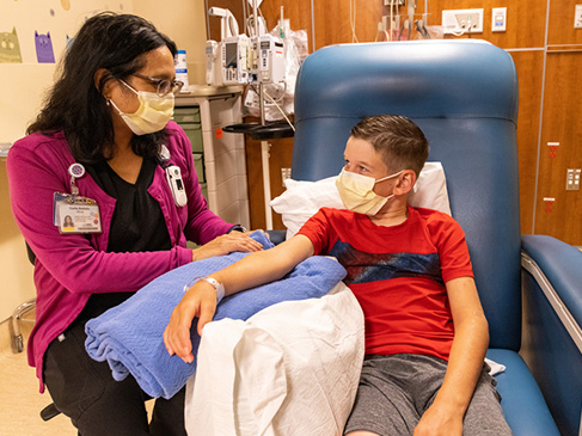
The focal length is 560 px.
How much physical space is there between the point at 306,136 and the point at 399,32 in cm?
193

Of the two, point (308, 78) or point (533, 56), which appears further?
point (533, 56)

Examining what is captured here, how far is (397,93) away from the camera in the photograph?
1476 mm

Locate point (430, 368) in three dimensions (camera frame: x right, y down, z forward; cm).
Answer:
(28, 30, 110)

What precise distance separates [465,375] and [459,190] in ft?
1.79

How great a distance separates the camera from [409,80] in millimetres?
1463

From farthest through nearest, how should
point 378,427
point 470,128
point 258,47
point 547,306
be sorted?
point 258,47, point 470,128, point 547,306, point 378,427

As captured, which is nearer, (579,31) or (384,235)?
(384,235)

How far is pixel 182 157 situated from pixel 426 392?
86cm

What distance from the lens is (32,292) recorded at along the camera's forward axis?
2557mm

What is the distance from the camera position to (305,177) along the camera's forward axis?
153 centimetres

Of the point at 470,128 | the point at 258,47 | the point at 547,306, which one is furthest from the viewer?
the point at 258,47

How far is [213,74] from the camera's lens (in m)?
3.25

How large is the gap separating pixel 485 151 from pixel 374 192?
1.22ft

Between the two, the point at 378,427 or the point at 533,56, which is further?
the point at 533,56

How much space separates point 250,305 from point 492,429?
0.47m

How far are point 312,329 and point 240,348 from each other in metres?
0.16

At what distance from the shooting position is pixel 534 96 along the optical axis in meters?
3.15

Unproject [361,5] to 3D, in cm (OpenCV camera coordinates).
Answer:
(42, -126, 333)

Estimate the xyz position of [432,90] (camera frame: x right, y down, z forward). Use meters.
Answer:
(0.37, -0.33, 1.46)

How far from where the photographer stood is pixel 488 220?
4.56ft

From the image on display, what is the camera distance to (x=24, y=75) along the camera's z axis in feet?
8.07

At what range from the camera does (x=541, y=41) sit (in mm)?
3077
